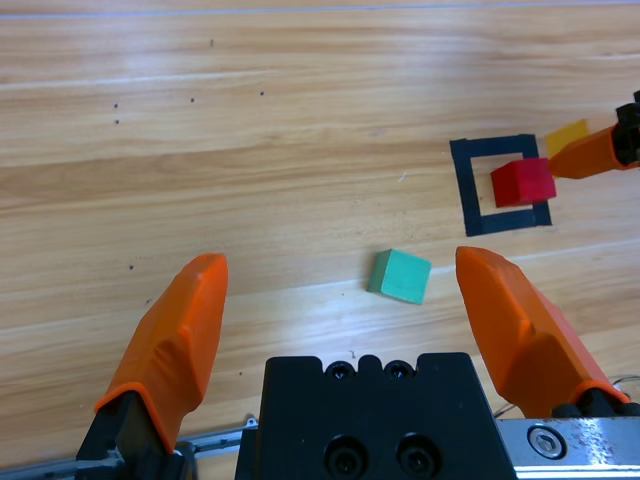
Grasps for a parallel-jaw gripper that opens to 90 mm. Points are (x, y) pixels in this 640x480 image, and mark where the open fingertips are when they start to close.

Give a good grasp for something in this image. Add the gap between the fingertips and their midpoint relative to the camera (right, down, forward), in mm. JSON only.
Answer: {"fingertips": [[368, 246], [424, 304]], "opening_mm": 77, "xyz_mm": [74, 31, 376]}

